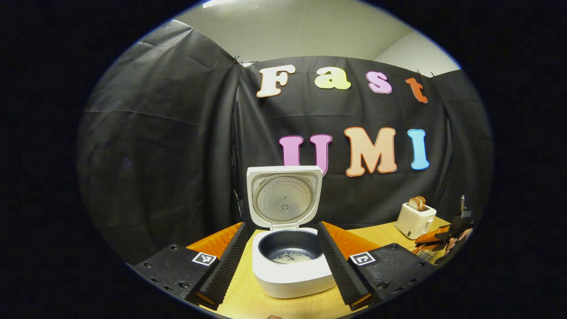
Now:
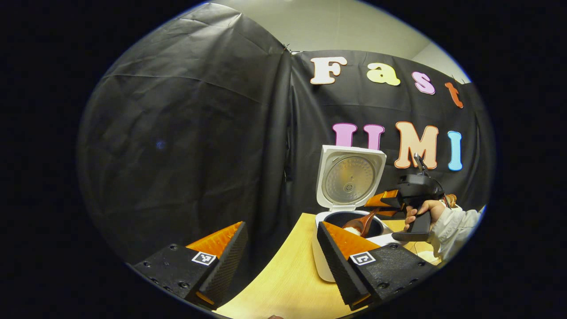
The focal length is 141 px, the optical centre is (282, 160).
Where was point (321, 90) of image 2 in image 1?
[267, 102]
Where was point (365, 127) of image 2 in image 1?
[311, 138]
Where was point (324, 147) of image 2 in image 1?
[248, 170]
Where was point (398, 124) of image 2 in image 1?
[346, 130]
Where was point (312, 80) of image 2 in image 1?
[258, 93]
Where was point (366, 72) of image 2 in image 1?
[314, 78]
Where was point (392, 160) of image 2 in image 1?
[344, 169]
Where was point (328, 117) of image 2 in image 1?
[275, 130]
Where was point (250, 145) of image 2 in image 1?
[187, 169]
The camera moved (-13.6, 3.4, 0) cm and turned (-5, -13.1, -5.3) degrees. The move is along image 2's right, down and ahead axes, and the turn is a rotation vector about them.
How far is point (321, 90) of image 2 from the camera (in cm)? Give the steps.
Same point in image 1: (267, 102)
Lens distortion: too large to triangulate
Depth ≈ 87.2 cm
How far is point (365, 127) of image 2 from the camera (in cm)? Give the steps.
Same point in image 1: (311, 138)
Lens distortion: too large to triangulate
Depth ≈ 74.7 cm
